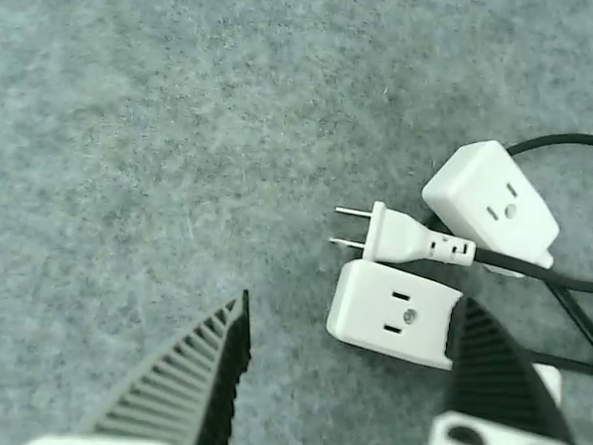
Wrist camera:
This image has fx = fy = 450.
[request] How far off is pixel <390, 5> from whoever took this picture?
A. 0.102 meters
B. 0.051 meters
C. 0.205 meters
D. 0.025 meters
[reply] C
[request] How far off is pixel <484, 117> from whoever took this picture?
A. 0.128 meters
B. 0.200 meters
[reply] B
[request] How far off is pixel <270, 148> from whoever took this picture?
A. 0.100 meters
B. 0.186 meters
C. 0.345 meters
D. 0.641 meters
[reply] B
[request] How far off is pixel <252, 348> from whoever took this picture?
A. 0.034 meters
B. 0.058 meters
C. 0.170 meters
D. 0.100 meters
[reply] C
[request] How far off is pixel <390, 153> from whoever took this picture?
A. 0.410 meters
B. 0.601 meters
C. 0.191 meters
D. 0.280 meters
[reply] C
[request] How far off is pixel <76, 414> from whoever took this picture?
A. 0.019 meters
B. 0.039 meters
C. 0.159 meters
D. 0.079 meters
[reply] C
